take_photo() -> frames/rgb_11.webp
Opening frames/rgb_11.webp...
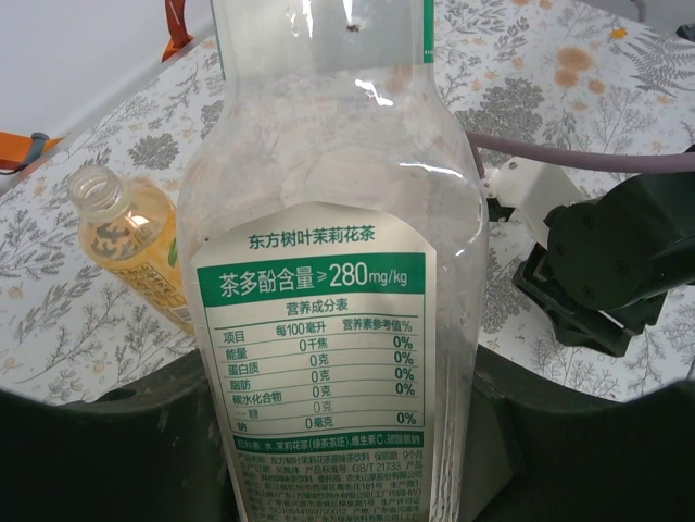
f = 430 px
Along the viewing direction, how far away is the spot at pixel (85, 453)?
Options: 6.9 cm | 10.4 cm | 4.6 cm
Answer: 4.6 cm
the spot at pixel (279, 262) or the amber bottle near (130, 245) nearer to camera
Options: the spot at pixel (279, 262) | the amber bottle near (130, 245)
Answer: the spot at pixel (279, 262)
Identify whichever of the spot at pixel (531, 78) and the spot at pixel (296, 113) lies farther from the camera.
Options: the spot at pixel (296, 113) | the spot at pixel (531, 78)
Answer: the spot at pixel (531, 78)
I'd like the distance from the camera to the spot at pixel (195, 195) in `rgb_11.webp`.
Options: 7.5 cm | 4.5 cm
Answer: 7.5 cm
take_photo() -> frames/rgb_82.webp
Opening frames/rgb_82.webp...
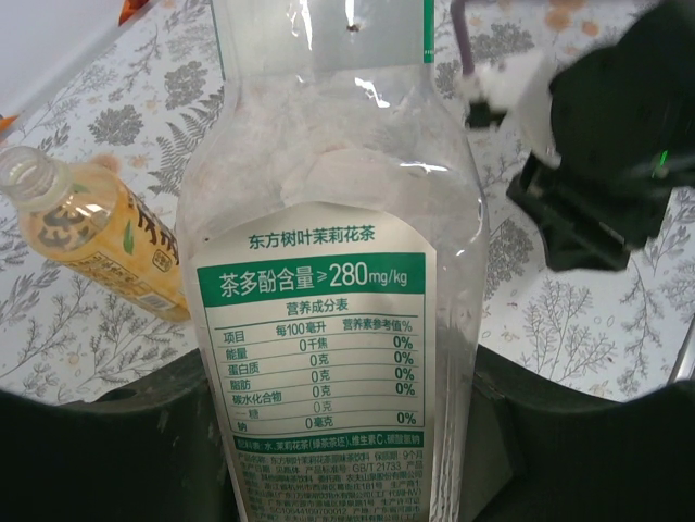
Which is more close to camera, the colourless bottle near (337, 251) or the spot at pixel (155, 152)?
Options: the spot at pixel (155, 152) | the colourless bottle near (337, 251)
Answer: the colourless bottle near (337, 251)
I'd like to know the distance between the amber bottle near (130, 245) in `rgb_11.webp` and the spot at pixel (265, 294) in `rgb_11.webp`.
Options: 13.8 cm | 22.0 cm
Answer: 22.0 cm
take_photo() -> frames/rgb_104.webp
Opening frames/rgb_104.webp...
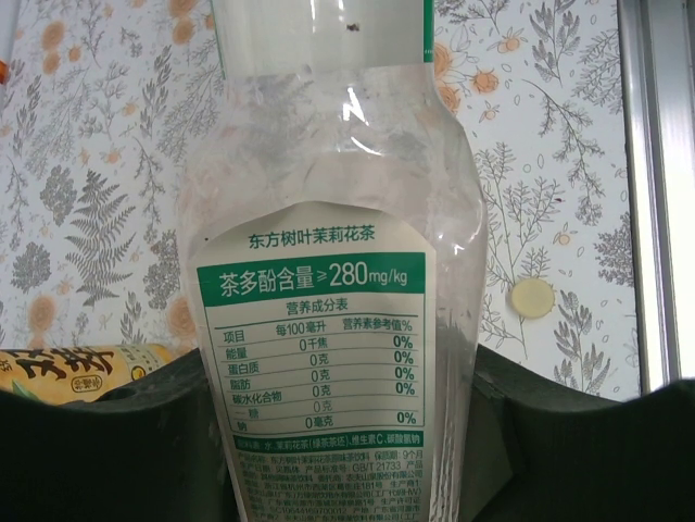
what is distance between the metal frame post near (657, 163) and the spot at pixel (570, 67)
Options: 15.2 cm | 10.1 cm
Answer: 10.1 cm
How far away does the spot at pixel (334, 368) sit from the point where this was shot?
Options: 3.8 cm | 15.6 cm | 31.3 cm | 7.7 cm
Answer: 7.7 cm
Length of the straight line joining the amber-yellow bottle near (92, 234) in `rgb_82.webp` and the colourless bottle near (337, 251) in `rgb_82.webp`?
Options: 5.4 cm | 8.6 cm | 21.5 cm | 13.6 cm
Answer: 21.5 cm
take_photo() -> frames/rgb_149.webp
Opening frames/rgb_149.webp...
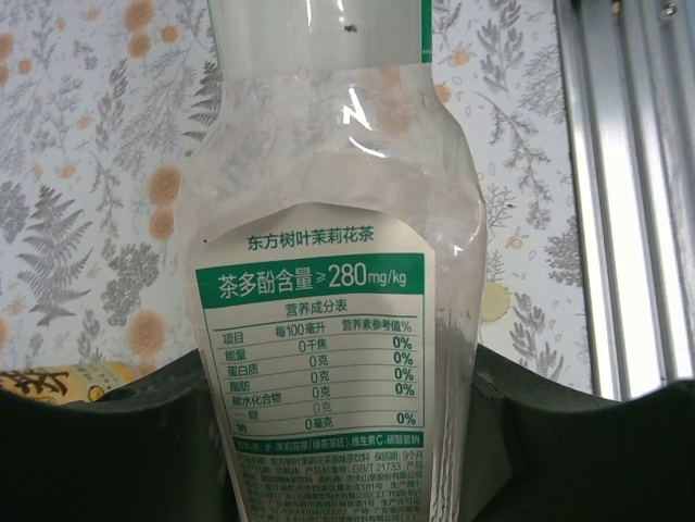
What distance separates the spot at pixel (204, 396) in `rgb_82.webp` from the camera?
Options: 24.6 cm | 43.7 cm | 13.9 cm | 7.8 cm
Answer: 7.8 cm
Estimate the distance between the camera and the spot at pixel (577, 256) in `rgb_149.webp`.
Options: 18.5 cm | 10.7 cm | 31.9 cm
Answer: 31.9 cm
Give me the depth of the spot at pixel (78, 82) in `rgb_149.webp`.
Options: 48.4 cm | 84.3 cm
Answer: 48.4 cm
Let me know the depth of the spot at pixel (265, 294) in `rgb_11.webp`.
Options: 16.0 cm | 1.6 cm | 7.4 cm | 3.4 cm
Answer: 7.4 cm
